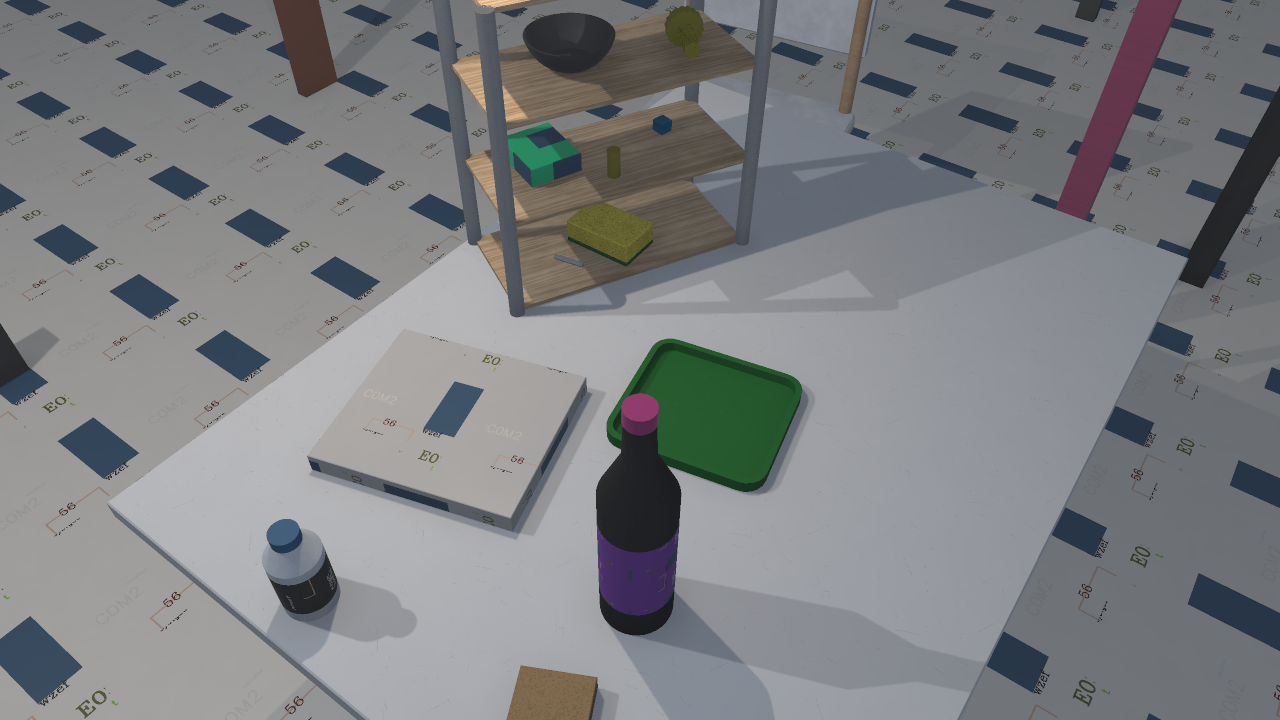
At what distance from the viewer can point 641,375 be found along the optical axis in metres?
1.18

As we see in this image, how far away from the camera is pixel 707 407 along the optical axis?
45.56 inches

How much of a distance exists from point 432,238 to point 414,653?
5.632ft

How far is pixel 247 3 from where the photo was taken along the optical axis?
11.274 ft

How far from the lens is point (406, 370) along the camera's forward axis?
116.2 centimetres

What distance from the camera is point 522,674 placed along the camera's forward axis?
0.89m

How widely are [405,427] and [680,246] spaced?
0.49 metres

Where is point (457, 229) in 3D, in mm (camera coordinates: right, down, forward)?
(-487, -348, 2531)

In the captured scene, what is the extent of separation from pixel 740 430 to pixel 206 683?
111.4cm

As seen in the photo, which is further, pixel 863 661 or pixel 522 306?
pixel 522 306

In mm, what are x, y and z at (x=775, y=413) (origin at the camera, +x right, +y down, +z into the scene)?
(165, 65, 1152)

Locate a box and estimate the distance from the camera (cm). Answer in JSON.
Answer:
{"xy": [542, 155], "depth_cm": 123.2}

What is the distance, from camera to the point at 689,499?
1.06 meters

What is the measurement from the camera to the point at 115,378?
213.8cm

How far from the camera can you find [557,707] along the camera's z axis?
872 mm

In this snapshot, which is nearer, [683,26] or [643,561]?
[643,561]

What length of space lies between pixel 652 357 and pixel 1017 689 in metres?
0.97

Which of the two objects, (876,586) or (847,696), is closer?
(847,696)
